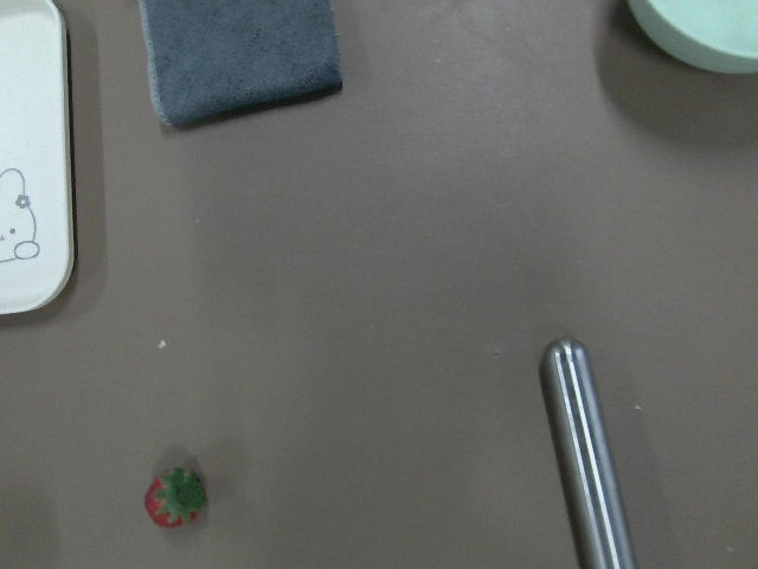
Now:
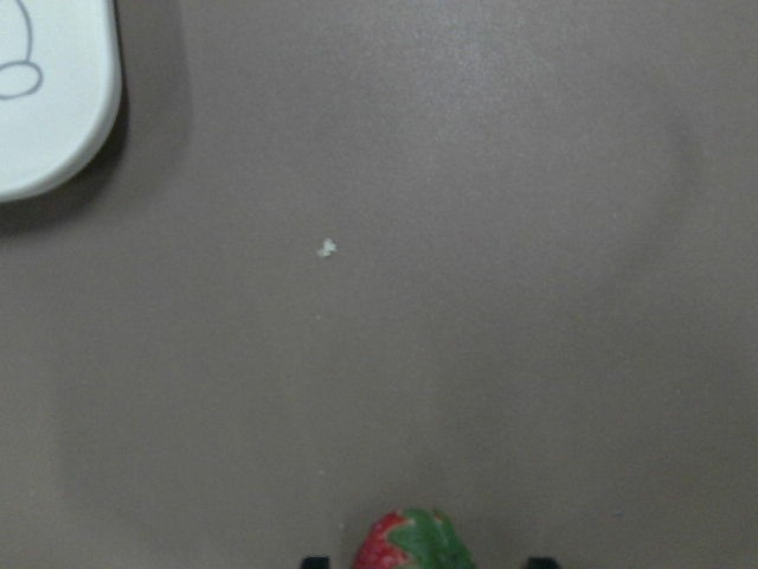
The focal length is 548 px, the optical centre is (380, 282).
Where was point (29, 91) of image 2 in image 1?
[33, 256]
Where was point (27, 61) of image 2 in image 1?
[33, 241]
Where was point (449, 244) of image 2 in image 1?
[219, 343]
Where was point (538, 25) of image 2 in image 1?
[269, 238]
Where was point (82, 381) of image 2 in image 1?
[51, 397]
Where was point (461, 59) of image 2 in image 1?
[232, 253]
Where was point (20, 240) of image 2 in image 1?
[26, 327]
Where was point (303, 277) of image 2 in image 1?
[152, 355]
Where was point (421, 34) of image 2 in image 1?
[215, 239]
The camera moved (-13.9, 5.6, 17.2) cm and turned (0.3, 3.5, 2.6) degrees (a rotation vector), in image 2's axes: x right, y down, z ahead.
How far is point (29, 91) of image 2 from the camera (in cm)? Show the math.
In image 1: (33, 256)
Lens distortion: small
Corrected for the turn = (33, 256) rotated by (-0.3, -3.5, -2.6) degrees = (-17, 275)
Shift in y = 275 - 91 = 184 px
Pixels from centre = 275 - 282 = -7 px
Depth = (focal length × move down - pixels from centre × move ahead) / shift = (548 × 5.6 - (-7) × 17.2) / 184 = (3068.8 - (-120.4)) / 184 = 3189.2 / 184 = 17.3 cm
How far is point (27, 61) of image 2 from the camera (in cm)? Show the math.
In image 1: (33, 241)
Lens distortion: small
Corrected for the turn = (33, 241) rotated by (-0.3, -3.5, -2.6) degrees = (-17, 259)
Shift in y = 259 - 61 = 198 px
Pixels from centre = 259 - 282 = -23 px
Depth = (focal length × move down - pixels from centre × move ahead) / shift = (548 × 5.6 - (-23) × 17.2) / 198 = (3068.8 - (-395.6)) / 198 = 3464.4 / 198 = 17.5 cm
